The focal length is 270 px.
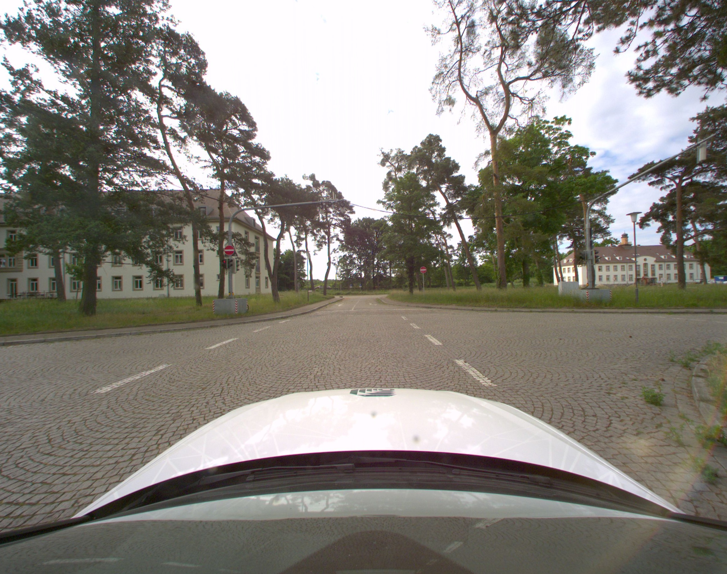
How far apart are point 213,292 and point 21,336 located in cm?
3052

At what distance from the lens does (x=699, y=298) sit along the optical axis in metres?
15.0

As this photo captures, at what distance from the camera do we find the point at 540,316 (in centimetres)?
1285

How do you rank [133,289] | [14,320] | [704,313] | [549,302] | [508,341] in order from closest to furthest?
[508,341] < [14,320] < [704,313] < [549,302] < [133,289]

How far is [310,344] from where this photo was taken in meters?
7.44

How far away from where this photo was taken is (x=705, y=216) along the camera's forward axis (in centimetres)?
2056

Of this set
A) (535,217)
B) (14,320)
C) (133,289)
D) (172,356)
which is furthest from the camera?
(133,289)

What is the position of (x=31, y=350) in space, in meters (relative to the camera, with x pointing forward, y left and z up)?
(7.68, 9.52, -1.83)

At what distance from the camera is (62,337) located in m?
9.87

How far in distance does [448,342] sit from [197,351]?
21.3 ft

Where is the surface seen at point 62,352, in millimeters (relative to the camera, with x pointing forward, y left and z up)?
(7326, 8240, -1788)

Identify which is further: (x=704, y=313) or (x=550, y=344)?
(x=704, y=313)

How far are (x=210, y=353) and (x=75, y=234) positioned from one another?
994 centimetres

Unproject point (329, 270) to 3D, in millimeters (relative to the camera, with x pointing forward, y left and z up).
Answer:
(46062, 6580, 2587)

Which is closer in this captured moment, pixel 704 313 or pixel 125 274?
pixel 704 313

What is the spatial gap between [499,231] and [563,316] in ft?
38.1

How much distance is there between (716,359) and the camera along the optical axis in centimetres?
473

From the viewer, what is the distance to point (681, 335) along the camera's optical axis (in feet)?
24.6

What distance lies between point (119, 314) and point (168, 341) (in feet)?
31.4

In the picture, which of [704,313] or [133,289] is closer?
[704,313]

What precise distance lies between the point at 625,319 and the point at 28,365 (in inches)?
731

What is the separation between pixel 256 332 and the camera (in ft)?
32.1

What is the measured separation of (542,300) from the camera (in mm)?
17704
